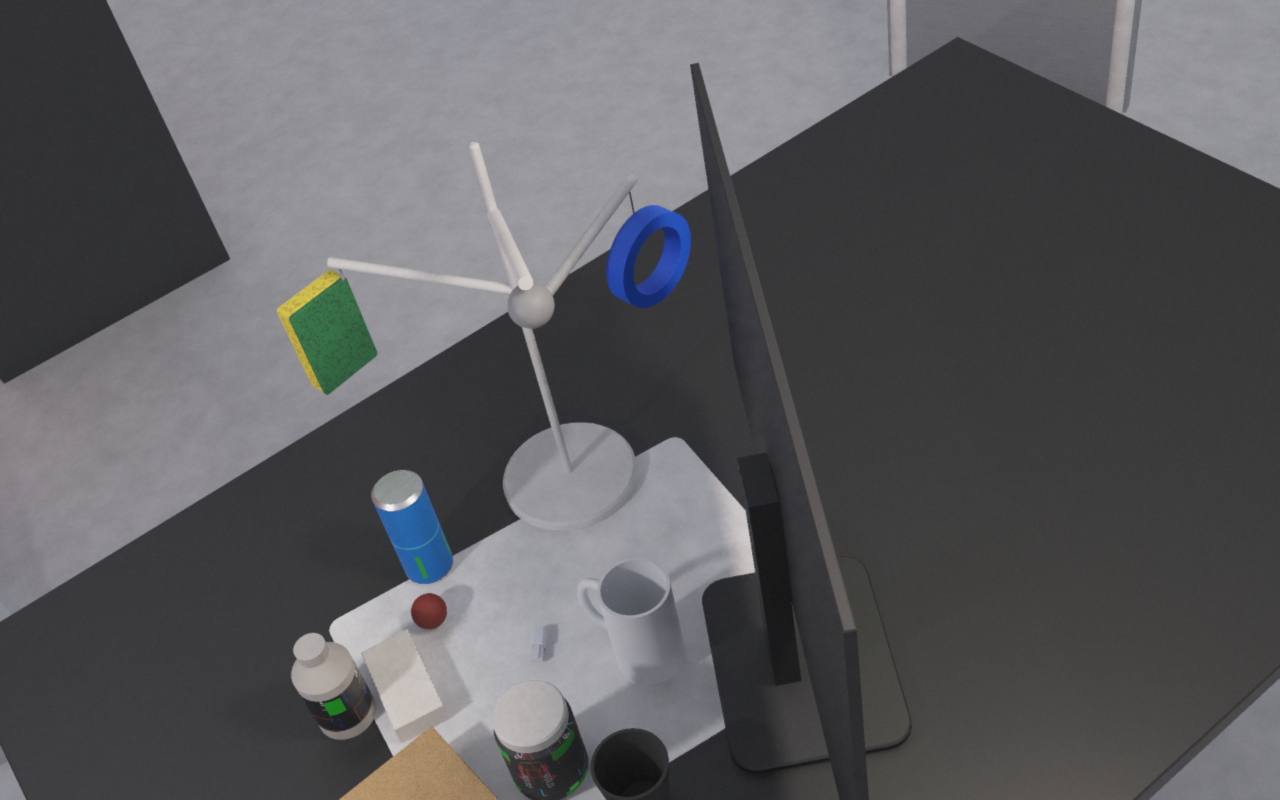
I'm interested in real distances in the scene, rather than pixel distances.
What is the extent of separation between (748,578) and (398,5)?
10.035 feet

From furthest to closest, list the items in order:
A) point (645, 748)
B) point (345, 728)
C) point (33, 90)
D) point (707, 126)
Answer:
point (33, 90) → point (345, 728) → point (645, 748) → point (707, 126)

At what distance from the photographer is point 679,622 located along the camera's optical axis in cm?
134.4

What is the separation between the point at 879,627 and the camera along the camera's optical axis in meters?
1.34

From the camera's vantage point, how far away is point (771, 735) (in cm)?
128.2

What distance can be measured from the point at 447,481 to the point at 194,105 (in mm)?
2629

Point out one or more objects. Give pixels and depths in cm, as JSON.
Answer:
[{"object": "monitor", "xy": [788, 562], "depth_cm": 117.9}, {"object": "bottle", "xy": [332, 687], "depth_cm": 130.3}]

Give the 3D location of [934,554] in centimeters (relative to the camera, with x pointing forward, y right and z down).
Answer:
(140.6, 29.9, 15.7)

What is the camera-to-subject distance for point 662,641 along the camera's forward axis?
4.292 feet

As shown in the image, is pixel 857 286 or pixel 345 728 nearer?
pixel 345 728

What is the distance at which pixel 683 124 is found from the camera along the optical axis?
341.4cm

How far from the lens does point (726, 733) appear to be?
4.239 feet

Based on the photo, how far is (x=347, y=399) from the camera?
9.571 feet

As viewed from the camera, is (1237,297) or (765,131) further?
(765,131)

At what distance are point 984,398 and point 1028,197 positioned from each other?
0.36 metres

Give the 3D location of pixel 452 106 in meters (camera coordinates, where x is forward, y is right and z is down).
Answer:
(3.627, -0.491, -0.769)

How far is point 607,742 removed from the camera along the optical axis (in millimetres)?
1230

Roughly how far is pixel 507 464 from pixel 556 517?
10.5cm
